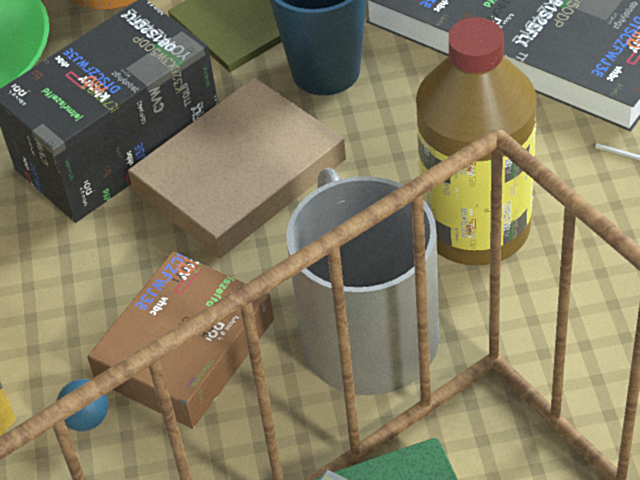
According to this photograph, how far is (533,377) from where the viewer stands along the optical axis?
898 mm

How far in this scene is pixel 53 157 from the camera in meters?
0.952

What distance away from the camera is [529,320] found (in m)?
0.924

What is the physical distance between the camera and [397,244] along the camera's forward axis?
2.980 ft

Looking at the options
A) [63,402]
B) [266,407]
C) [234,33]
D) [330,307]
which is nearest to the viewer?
[63,402]

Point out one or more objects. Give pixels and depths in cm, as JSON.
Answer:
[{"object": "tile", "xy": [230, 28], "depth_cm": 109.1}, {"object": "mug", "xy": [363, 265], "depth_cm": 93.2}]

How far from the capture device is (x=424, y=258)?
780 millimetres

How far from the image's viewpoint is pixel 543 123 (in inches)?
40.23

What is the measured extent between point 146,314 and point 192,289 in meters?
0.031

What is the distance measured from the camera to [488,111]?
2.831 feet

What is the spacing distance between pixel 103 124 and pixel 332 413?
0.755 feet

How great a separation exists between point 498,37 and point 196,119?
250 millimetres

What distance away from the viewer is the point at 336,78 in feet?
3.411

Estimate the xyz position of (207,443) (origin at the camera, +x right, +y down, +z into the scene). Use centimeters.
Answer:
(-6.3, 11.5, 88.7)

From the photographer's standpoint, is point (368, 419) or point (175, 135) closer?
point (368, 419)

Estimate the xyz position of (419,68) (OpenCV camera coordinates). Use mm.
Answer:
(67, -116, 1062)

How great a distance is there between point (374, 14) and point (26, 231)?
28.3cm

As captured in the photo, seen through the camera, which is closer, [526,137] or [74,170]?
[526,137]
